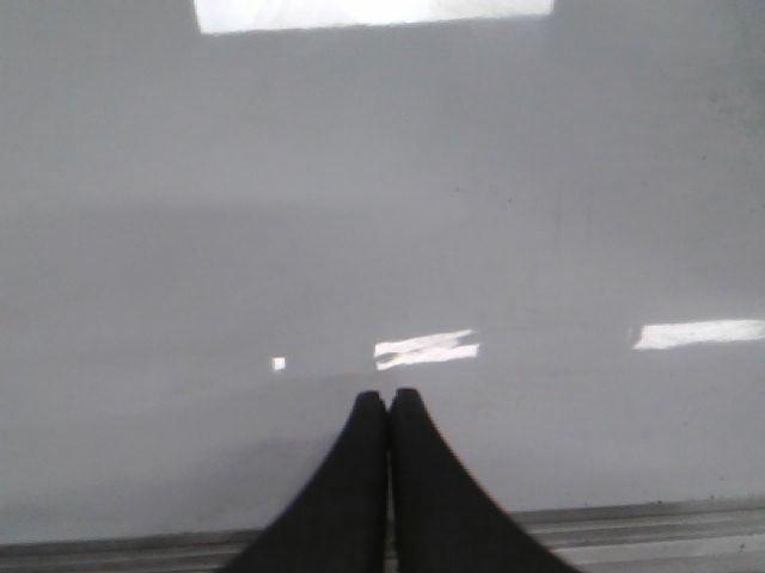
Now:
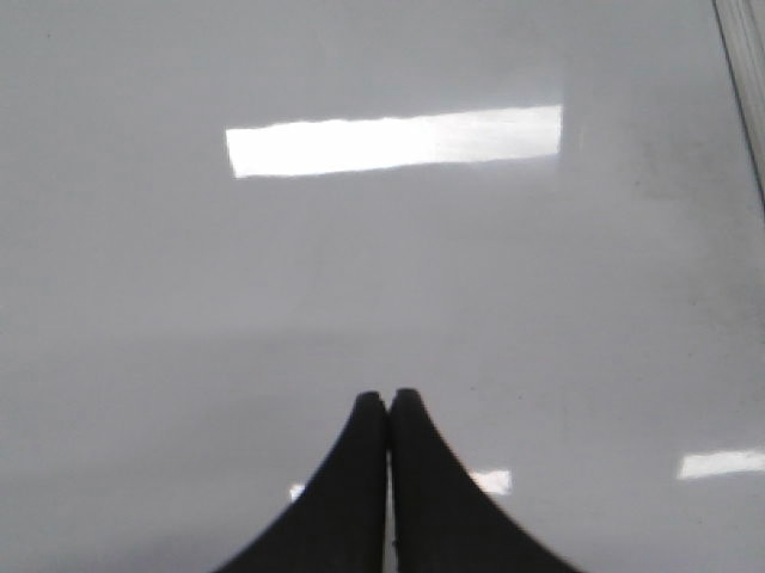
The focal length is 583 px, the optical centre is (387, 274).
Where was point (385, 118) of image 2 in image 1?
out of view
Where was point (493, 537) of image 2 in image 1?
on the gripper
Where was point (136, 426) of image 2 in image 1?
[72, 226]
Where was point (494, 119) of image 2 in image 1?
out of view
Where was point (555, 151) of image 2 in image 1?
out of view
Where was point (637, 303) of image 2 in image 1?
[651, 103]
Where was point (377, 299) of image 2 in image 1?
[350, 88]
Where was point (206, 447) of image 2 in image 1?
[154, 250]
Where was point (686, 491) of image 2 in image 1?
[679, 307]
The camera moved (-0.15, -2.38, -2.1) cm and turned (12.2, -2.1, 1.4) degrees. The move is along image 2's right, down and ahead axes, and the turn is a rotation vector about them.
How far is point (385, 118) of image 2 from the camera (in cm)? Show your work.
Match in image 1: out of view, so can't triangulate
Depth by eye ~ 20.9 cm
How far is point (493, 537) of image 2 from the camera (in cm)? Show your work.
Match in image 1: it moves with the camera, so can't triangulate
Depth by eye ~ 6.7 cm
